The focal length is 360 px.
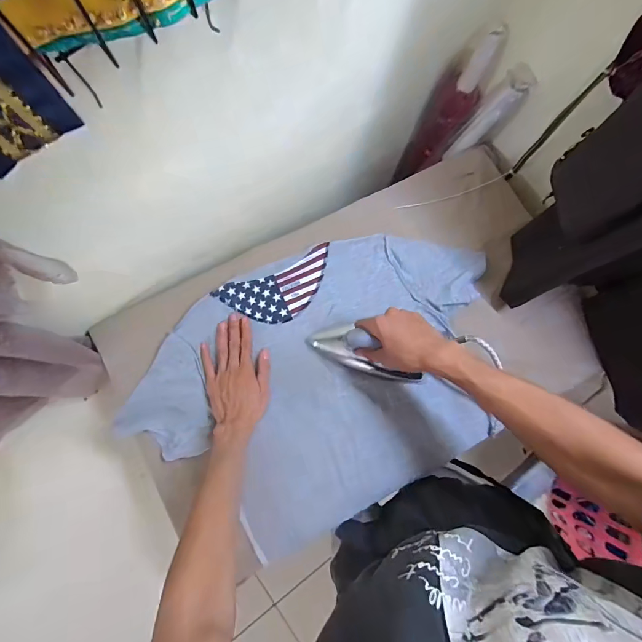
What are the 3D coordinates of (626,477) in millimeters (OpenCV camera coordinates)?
(273, 140, 321)

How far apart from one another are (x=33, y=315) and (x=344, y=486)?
0.497 metres

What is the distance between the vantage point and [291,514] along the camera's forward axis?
1.819 feet

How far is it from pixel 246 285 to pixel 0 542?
2.433ft

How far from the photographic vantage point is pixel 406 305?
63.7 cm

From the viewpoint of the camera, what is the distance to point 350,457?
58.6cm

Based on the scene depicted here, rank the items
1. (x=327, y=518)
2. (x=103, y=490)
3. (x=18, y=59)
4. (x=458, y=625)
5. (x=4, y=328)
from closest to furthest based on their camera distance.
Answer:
(x=18, y=59)
(x=458, y=625)
(x=4, y=328)
(x=327, y=518)
(x=103, y=490)

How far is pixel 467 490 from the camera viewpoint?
0.561 meters

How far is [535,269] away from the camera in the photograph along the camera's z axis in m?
0.571

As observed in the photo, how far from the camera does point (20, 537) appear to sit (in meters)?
0.754

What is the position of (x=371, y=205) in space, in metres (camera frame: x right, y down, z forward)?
(0.102, -0.234, 0.724)

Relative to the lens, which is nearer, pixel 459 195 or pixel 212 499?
pixel 212 499

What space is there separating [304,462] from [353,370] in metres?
0.168

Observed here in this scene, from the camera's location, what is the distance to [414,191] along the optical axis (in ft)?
2.335

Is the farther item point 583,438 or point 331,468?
point 331,468

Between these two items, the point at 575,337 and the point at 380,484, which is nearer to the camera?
the point at 380,484

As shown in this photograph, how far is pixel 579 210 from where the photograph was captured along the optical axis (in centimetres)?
48.6

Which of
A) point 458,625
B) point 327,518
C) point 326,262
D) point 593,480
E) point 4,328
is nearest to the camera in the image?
point 458,625

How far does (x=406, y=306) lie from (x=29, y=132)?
1.820ft

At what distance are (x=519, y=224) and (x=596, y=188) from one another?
0.725ft

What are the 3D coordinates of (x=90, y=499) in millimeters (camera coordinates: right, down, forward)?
(-551, 428, 859)

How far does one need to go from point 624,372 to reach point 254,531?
703mm

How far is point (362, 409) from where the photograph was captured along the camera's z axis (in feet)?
1.963
